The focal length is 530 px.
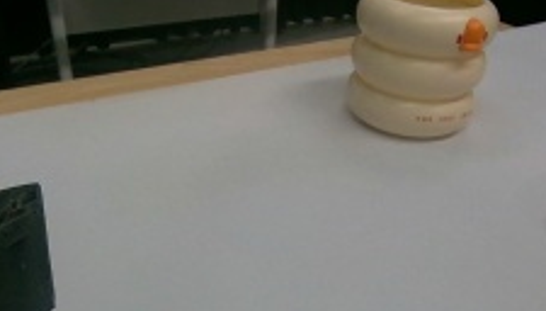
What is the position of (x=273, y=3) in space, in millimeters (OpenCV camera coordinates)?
(-1, -536, 1901)

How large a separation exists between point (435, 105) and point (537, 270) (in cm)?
14.7

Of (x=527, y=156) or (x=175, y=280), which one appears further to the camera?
(x=527, y=156)

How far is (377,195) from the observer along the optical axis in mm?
343

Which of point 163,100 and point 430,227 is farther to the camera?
point 163,100

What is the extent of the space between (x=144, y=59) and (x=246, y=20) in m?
0.49

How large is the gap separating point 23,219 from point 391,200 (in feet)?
0.93

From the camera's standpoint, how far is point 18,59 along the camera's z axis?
1836 millimetres

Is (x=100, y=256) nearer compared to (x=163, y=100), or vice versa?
(x=100, y=256)

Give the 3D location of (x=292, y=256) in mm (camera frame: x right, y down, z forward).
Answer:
(11, 55, 287)

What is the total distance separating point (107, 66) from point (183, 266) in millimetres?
1906

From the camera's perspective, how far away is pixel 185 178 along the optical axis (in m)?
0.35

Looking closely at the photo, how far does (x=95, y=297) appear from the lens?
25.1 cm

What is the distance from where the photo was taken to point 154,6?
69.74 inches

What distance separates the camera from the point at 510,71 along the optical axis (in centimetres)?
55.3

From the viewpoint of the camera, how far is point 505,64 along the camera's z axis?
0.57 m

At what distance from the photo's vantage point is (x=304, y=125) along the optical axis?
422 mm

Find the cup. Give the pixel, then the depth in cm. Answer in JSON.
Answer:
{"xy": [423, 61], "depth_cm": 37.8}
